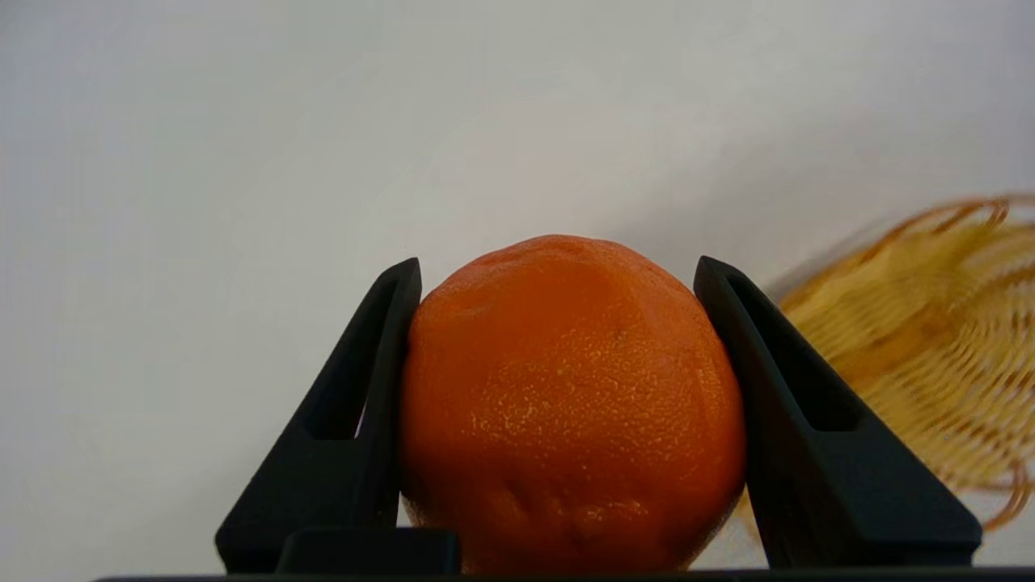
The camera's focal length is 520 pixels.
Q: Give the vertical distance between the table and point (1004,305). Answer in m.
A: It's 0.017m up.
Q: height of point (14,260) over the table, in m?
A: It's 0.000m up.
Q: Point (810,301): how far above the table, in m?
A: Its height is 0.026m.
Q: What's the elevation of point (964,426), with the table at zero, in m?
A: Its height is 0.021m.
